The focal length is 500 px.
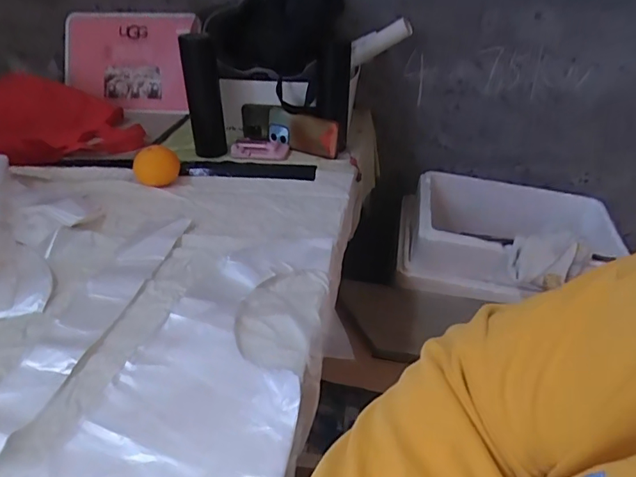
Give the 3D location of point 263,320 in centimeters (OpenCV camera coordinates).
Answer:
(-6.2, 9.4, 57.6)

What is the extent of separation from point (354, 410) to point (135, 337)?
1.330ft

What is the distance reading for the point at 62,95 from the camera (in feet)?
3.255

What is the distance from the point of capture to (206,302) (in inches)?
23.16

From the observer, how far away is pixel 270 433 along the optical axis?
0.451 meters

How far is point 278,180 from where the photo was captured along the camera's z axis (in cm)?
83.6

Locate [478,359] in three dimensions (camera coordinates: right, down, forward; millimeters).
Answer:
(101, 76, 314)

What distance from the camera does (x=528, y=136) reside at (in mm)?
1084

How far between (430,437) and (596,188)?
1038mm

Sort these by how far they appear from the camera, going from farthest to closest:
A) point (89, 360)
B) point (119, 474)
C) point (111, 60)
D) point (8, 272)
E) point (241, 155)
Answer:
point (111, 60), point (241, 155), point (8, 272), point (89, 360), point (119, 474)

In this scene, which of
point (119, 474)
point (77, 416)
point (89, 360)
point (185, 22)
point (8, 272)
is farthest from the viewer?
point (185, 22)

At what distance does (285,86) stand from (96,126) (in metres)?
0.405

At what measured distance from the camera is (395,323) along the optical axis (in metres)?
0.881

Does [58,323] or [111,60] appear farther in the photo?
[111,60]

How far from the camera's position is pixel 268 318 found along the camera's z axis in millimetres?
577

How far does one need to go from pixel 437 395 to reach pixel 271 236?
41.4 cm

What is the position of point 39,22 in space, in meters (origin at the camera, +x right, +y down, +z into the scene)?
(-0.607, -0.472, 1.088)

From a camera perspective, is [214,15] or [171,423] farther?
[214,15]

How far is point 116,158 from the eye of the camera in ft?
2.908

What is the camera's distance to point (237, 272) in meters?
0.640

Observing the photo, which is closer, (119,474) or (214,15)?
(119,474)

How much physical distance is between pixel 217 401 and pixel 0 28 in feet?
3.562

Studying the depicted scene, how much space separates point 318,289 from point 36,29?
0.944m
